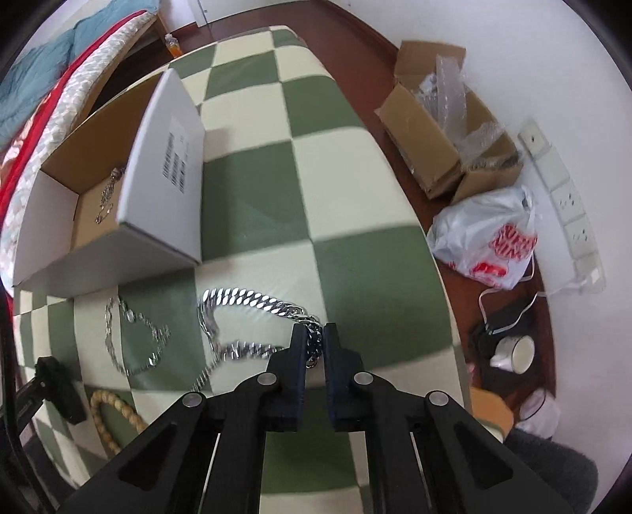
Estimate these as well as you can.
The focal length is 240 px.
Measure the surface at x=131, y=181 to the surface at x=338, y=164, straight line. I need it in centimeters. Roughly is fine. Write numbers in words. Answer: Twelve centimetres
How long would a straight line from the surface at x=366, y=188 to the cup at x=514, y=352 be? I need it in centimeters. Roughly is fine. Write numbers in words. Answer: Fifty-eight centimetres
Where in the image can you see the white plastic bag? Answer: x=490, y=237
